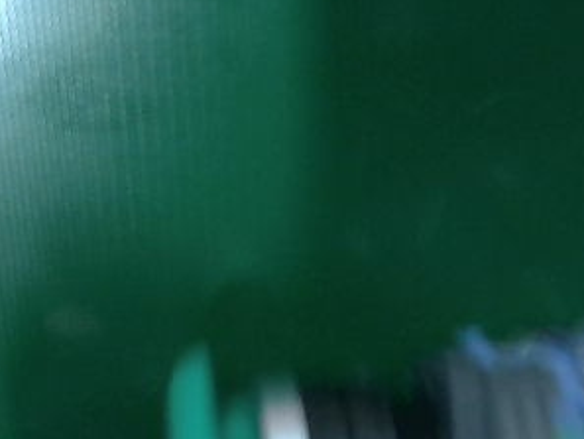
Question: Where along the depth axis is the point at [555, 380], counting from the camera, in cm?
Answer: About 13.3 cm

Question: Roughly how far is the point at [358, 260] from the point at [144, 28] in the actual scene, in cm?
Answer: About 4.9 cm

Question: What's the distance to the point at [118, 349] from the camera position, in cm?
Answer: About 14.9 cm

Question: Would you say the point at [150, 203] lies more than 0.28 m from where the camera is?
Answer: No

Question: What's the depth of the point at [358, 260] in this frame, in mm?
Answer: About 148 mm

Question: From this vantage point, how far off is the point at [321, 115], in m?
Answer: About 0.139 m

